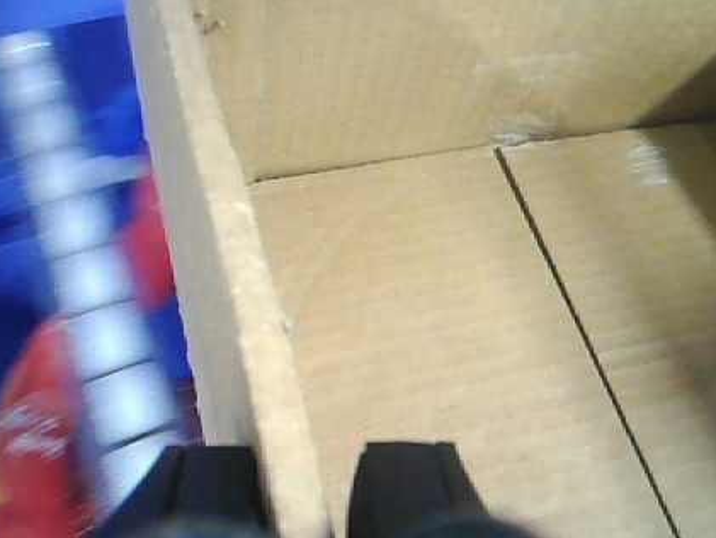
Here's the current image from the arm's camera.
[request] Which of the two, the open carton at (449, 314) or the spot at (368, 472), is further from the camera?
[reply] The open carton at (449, 314) is further.
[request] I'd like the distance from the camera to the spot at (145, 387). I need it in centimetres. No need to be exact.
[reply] 37 cm.
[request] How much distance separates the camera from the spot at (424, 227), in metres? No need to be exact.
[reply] The spot at (424, 227) sits about 0.36 m away.
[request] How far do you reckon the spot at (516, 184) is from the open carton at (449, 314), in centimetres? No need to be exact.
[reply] approx 8 cm
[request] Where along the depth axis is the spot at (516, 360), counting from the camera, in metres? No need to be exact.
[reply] It's roughly 0.33 m from the lens.
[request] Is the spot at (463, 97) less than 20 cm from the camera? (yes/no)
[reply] no
